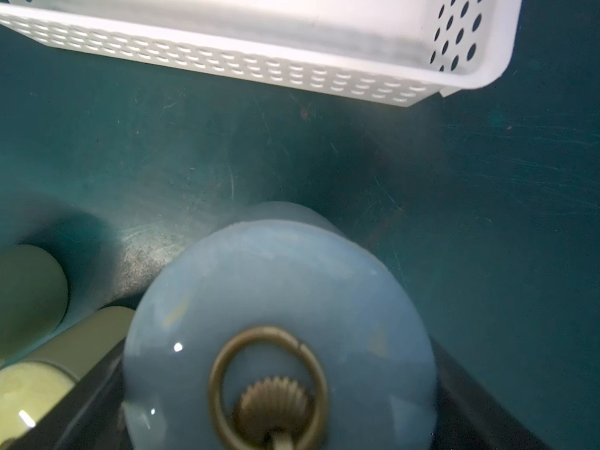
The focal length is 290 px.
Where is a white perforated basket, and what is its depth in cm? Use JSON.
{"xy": [383, 21], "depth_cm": 23.2}
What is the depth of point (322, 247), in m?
0.075
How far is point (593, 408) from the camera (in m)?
0.222
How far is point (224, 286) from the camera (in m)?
0.073
